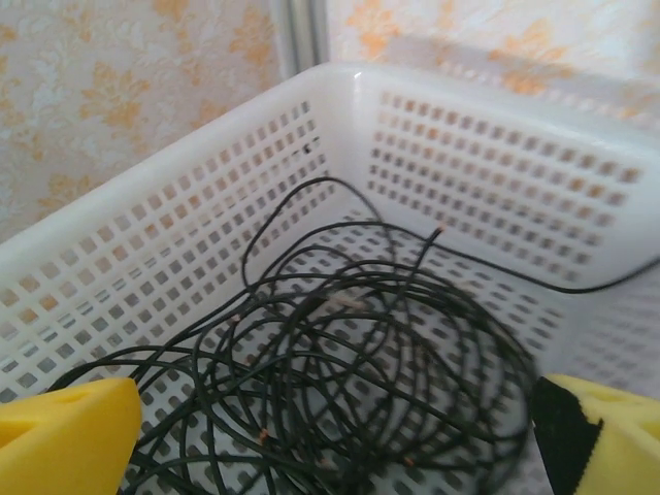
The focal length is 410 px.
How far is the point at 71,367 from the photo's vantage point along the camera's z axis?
0.714 ft

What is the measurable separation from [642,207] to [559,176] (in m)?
0.043

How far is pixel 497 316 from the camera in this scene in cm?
25.2

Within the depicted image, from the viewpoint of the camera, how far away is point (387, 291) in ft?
0.860

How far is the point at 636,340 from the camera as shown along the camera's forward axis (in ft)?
0.565

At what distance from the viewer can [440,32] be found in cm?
31.9

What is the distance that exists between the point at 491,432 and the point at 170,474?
6.30 inches

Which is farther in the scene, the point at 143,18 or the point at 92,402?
the point at 143,18

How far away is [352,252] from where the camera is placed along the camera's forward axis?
0.298 m

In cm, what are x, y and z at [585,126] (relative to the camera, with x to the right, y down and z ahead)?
(14.0, -6.6, 21.6)

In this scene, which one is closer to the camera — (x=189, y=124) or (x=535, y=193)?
(x=535, y=193)

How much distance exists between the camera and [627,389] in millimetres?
153

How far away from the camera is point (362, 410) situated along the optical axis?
0.711ft

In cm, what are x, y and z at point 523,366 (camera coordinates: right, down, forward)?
(10.8, 6.4, 21.9)

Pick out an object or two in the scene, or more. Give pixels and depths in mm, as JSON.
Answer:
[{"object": "basket floor", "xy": [532, 311], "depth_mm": 253}]

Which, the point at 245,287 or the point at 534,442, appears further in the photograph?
the point at 245,287

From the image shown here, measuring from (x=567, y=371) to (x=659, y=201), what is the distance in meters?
0.099

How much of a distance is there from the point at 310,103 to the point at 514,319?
0.648ft
